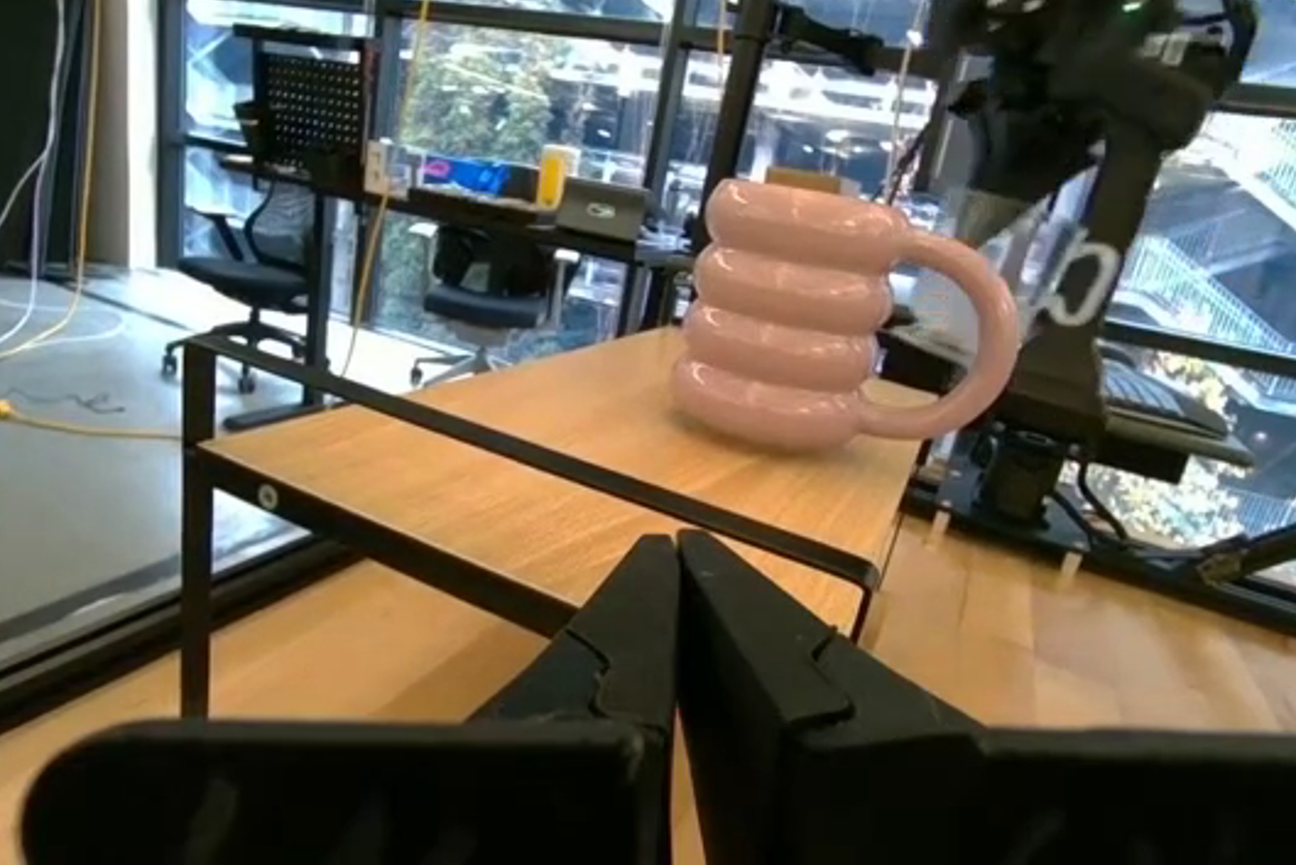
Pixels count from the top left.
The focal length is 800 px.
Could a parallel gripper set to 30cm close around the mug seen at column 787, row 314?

Yes

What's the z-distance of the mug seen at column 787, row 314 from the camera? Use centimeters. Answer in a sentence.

From the lens, the mug seen at column 787, row 314 is about 30.7cm away.

